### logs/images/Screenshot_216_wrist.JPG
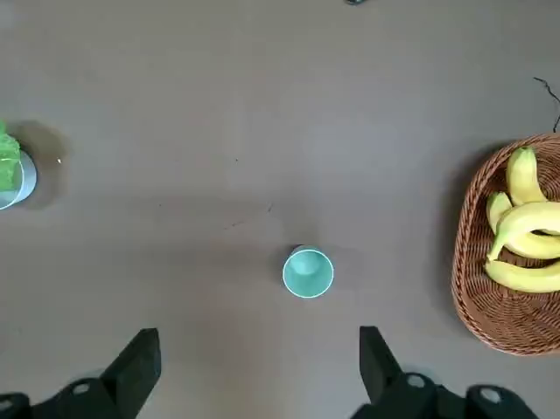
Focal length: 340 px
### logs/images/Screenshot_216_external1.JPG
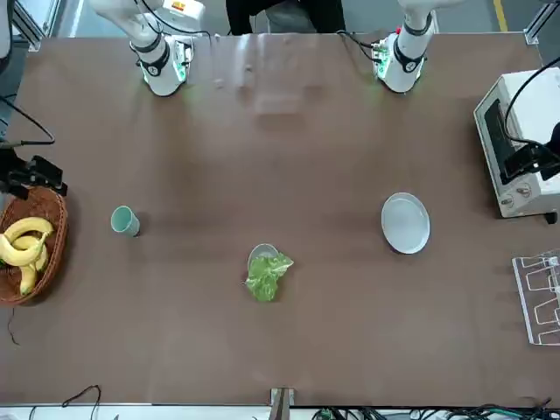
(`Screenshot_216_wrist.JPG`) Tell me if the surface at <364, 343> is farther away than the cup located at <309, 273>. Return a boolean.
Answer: false
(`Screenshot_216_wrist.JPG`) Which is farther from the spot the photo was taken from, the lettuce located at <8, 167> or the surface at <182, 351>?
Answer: the surface at <182, 351>
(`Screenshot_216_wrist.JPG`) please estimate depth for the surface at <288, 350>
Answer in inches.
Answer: 24 in
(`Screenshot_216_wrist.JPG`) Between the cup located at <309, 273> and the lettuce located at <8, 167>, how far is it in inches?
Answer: 20 in
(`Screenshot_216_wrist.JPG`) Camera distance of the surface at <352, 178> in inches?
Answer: 23 in
